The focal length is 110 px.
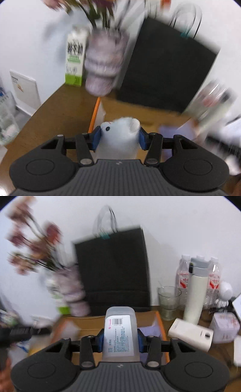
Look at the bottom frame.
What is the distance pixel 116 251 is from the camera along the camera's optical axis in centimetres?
31.7

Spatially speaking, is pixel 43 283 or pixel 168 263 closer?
pixel 168 263

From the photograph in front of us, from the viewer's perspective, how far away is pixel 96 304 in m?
0.45

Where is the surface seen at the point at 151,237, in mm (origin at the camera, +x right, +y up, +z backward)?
(111, 246, -346)

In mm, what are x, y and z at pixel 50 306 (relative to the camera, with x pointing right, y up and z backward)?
(-547, -14, -745)

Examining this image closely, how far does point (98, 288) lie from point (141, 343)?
0.34 metres

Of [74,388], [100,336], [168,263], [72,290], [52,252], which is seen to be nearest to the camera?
[74,388]

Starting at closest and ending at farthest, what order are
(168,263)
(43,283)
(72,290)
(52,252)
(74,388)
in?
(74,388), (52,252), (168,263), (72,290), (43,283)

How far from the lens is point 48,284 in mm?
473

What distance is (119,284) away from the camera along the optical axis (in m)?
0.37

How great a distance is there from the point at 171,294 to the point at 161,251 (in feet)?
0.55

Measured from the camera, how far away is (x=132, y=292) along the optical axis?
37.4cm

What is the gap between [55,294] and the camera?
0.50 m

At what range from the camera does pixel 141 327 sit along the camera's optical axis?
14.26 inches

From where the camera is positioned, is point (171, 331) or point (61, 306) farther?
point (61, 306)

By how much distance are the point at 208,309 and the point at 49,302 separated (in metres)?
0.98

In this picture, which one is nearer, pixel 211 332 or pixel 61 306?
pixel 211 332

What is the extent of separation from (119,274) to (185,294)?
25.3 cm

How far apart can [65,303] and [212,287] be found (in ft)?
2.22

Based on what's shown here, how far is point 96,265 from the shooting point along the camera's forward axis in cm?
36.0

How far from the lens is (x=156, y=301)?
0.48m

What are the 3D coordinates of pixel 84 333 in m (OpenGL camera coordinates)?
(-0.142, -0.111, -0.410)

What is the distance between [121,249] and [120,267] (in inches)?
2.38
